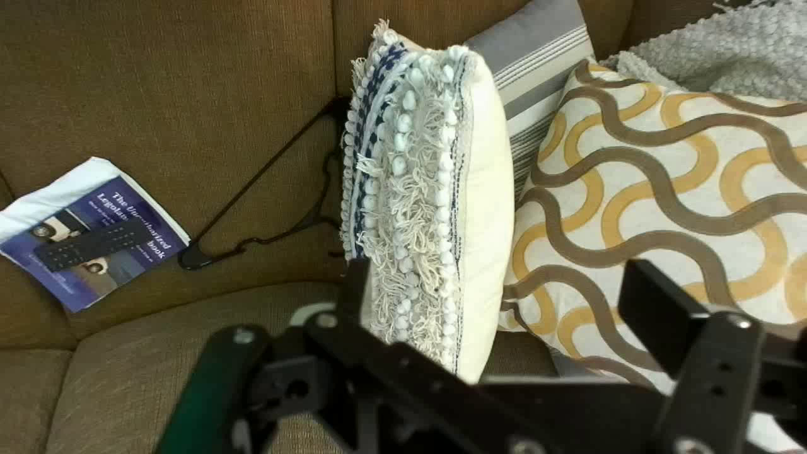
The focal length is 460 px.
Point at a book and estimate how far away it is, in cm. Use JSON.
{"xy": [116, 202], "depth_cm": 73.9}
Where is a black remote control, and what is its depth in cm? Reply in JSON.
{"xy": [68, 253], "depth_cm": 74.9}
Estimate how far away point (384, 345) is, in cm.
9.8
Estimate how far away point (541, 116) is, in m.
0.781
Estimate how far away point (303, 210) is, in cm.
84.5
